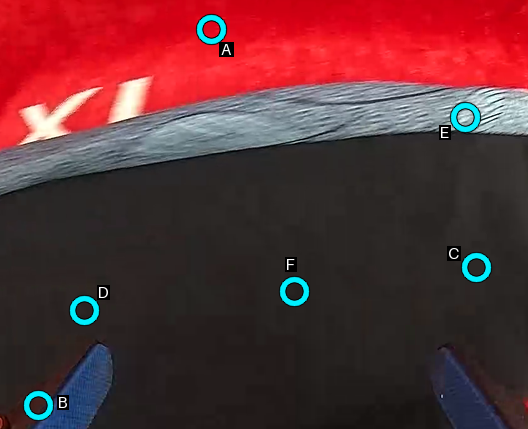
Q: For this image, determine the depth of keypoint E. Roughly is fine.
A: 20 centimeters
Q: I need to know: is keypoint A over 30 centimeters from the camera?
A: No
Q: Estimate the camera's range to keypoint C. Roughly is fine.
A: 17 centimeters
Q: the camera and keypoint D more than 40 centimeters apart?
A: No
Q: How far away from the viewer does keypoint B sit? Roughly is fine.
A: 7 centimeters
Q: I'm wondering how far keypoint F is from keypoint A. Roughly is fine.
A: 13 centimeters
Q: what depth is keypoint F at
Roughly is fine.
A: 17 centimeters
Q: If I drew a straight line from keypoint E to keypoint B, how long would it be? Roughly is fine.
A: 24 centimeters
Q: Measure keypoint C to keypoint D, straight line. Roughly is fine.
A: 19 centimeters
